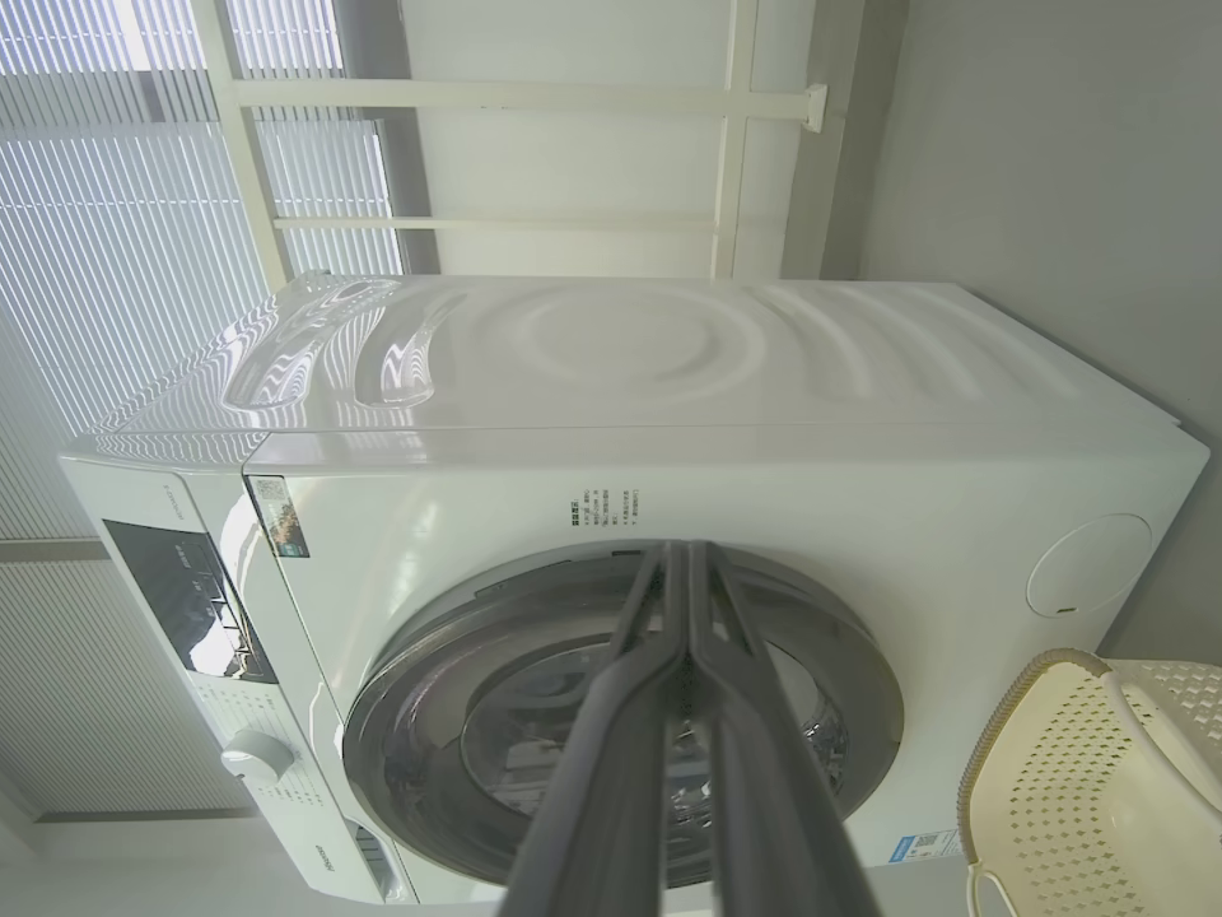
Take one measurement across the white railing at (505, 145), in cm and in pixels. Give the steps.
Actual span ≈ 92.8 cm
Edge pixels: (225, 145), (745, 145)
Span in the image = 745 - 225 = 520 px
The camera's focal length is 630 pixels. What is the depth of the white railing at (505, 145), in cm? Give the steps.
Depth = focal length · actual span / span in the image = 630 · 92.8 / 520 = 112.4 cm
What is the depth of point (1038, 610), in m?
0.540
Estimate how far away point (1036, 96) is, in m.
0.686
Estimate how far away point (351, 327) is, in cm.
59.5
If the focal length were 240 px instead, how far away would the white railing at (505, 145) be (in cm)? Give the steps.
Depth = focal length · actual span / span in the image = 240 · 92.8 / 520 = 42.8 cm
